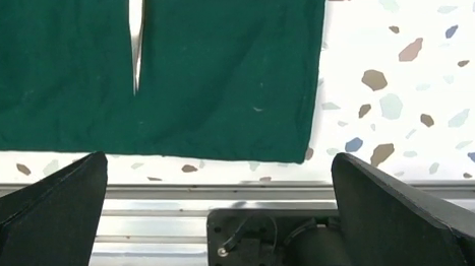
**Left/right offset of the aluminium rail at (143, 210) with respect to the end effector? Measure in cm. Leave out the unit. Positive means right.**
-7.1

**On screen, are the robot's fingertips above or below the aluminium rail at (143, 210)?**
Above

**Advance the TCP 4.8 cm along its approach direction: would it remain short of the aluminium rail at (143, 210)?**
Yes

